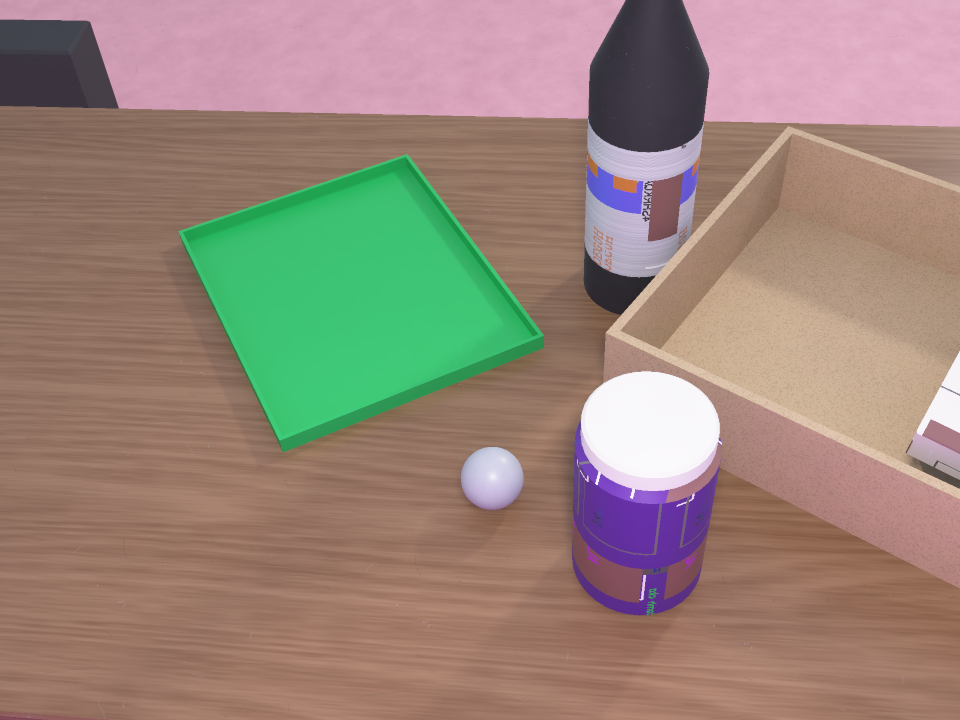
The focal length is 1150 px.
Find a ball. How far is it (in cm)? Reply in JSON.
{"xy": [492, 478], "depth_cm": 70.7}
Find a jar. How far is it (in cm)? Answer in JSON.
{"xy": [643, 491], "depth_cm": 59.0}
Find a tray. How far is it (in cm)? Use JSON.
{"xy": [355, 299], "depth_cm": 86.6}
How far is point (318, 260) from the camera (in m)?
0.90
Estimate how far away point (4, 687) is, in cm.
66.6
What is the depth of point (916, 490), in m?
0.65
